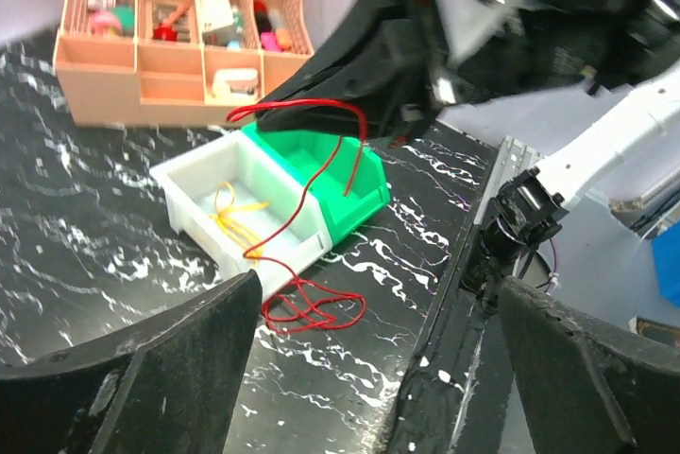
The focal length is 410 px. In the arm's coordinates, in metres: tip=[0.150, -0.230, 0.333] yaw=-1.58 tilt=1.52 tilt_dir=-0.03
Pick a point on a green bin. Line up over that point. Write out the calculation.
Green bin: at (365, 200)
Going straight down, the gripper lands at: (268, 438)
Offset right in the image ≈ 0.076 m
Offset up in the image ≈ 0.286 m
Image right, in the arm's axes = (cos(yaw), sin(yaw)) = (cos(-1.58), sin(-1.58)) = (-0.009, -1.000)
Image up, in the arm's axes = (-sin(yaw), cos(yaw)) = (1.000, -0.009)
Move = offset right × image right + offset up × image up = 0.076 × (-0.009, -1.000) + 0.286 × (1.000, -0.009) = (0.285, -0.079) m
New position = tip + move = (0.150, -0.230) + (0.285, -0.079) = (0.435, -0.309) m
Distance to move = √(0.285² + (-0.079)²) = 0.296 m
Lined up already (within 0.02 m)? 0.296 ≥ 0.02, so no
